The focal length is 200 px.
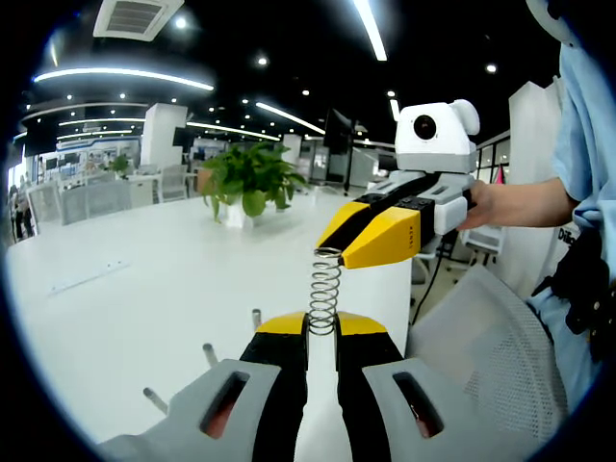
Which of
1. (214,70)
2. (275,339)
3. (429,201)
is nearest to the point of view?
(275,339)

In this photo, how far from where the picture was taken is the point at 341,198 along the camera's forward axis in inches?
63.12

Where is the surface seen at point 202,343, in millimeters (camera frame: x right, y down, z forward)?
(-157, 163, 213)

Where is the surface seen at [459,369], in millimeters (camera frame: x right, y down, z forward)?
(171, 174, 151)

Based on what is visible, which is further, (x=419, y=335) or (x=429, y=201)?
(x=419, y=335)

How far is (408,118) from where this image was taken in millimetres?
156

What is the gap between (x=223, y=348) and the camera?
0.21m

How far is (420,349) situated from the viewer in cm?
23.4

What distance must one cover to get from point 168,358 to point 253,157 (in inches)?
22.28

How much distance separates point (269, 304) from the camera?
1.078ft

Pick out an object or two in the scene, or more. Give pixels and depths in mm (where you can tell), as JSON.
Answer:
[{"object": "potted plant", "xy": [248, 184], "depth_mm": 587}, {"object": "mesh chair", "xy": [481, 347]}, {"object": "thin metal spring", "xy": [324, 290]}]

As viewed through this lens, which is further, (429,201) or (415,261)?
(415,261)

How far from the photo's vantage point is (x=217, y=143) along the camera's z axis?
5.20 metres

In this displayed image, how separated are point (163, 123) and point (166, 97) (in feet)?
2.24

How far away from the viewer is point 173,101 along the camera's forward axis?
11.164ft

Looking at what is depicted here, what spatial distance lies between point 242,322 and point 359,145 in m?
6.44

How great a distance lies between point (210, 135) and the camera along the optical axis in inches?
196.11

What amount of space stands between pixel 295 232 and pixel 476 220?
0.59 metres
